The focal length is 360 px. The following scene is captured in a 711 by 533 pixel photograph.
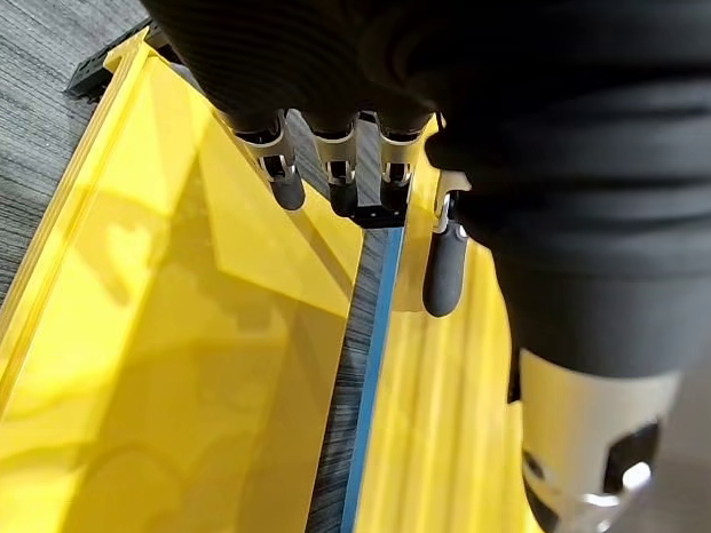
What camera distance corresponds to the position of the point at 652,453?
0.060 meters

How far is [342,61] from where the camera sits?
7.6 cm

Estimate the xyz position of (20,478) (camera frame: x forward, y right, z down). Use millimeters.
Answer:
(255, -244, 155)

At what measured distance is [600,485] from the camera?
63mm

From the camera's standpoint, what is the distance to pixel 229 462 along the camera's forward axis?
0.402 meters

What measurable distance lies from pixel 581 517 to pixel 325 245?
543 mm

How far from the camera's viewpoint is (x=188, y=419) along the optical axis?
0.365 metres

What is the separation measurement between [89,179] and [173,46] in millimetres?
306

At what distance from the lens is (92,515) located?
288 mm

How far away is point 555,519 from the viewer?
70 millimetres

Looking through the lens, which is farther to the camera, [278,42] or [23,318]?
[23,318]

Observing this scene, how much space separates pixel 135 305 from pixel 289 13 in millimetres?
341

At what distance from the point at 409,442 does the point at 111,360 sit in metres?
0.303

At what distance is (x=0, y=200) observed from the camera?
0.412 metres

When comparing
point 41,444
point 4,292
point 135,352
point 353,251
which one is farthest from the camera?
point 353,251

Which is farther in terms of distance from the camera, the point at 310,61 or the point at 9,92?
the point at 9,92

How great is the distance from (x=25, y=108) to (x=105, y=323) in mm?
324

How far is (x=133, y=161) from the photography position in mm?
352

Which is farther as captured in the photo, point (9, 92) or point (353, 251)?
point (353, 251)

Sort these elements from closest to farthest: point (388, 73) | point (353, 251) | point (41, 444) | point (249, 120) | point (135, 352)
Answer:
point (388, 73), point (249, 120), point (41, 444), point (135, 352), point (353, 251)

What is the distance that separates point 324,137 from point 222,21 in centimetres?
7.9

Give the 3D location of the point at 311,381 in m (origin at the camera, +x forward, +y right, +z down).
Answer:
(0.534, -0.066, 0.174)

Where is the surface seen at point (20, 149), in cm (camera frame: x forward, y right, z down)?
(43.3, -39.2, -13.7)
